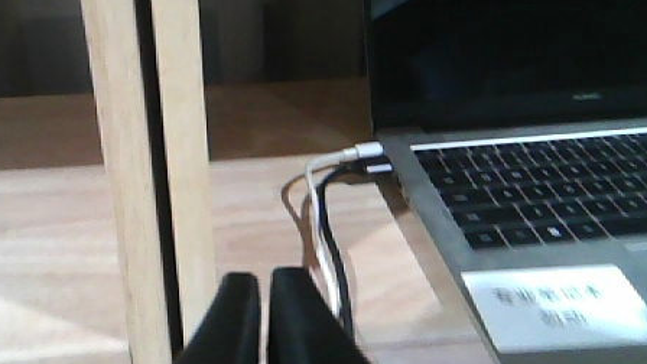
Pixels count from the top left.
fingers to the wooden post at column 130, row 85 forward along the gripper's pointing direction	16.6 cm
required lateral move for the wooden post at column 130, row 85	left
